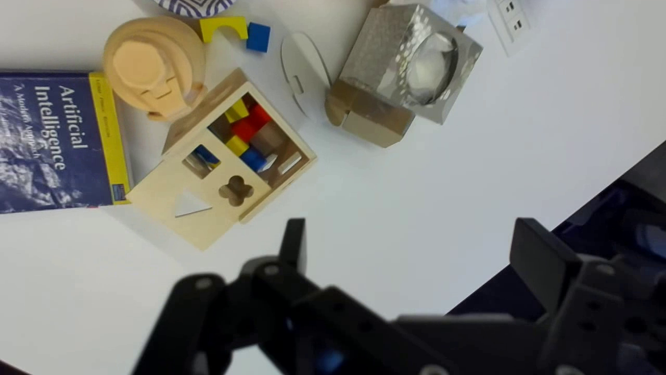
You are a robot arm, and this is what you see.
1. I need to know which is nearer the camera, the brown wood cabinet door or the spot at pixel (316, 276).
Not in view.
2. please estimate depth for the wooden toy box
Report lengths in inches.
17.9
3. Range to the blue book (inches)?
18.9
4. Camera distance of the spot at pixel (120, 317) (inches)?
25.5
